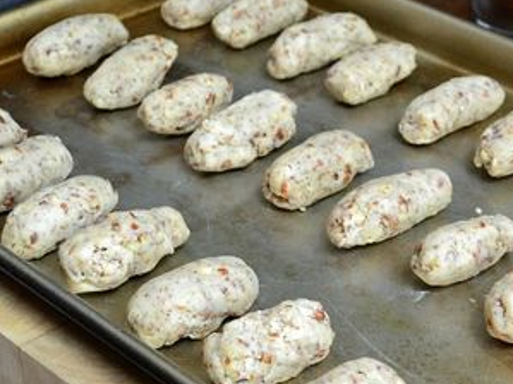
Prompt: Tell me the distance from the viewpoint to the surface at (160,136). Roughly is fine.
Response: 1175 millimeters

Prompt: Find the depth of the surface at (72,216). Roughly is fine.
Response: 1066 millimeters

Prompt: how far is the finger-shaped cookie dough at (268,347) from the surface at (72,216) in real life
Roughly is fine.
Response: 156 millimeters

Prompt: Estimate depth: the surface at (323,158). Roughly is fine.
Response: 1107 millimeters

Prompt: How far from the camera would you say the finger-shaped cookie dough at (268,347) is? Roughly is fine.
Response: 959 millimeters

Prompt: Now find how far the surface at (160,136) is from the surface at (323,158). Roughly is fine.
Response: 112 millimeters

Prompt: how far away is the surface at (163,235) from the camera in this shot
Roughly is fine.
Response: 1053 millimeters

